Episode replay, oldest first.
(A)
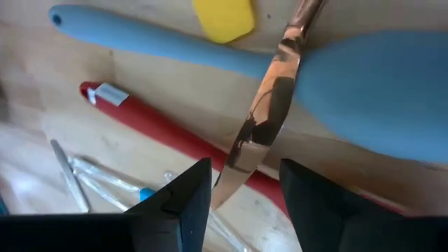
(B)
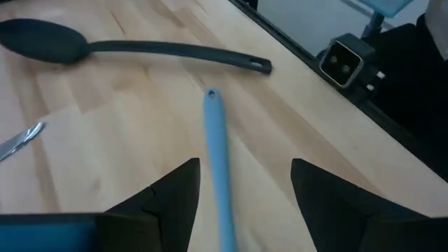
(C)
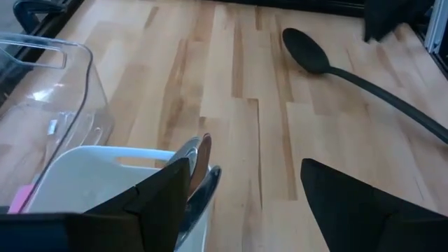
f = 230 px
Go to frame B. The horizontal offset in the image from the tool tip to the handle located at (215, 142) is 2.2 cm to the left.
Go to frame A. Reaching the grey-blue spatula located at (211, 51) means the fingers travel 1.9 cm to the left, 5.2 cm up and 4.2 cm forward.
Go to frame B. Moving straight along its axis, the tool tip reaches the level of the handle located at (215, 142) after 11.7 cm.
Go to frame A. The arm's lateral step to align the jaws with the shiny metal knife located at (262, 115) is 0.8 cm to the right.
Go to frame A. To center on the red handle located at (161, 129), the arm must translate left.
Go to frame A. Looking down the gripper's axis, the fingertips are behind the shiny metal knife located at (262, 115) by 0.9 cm.
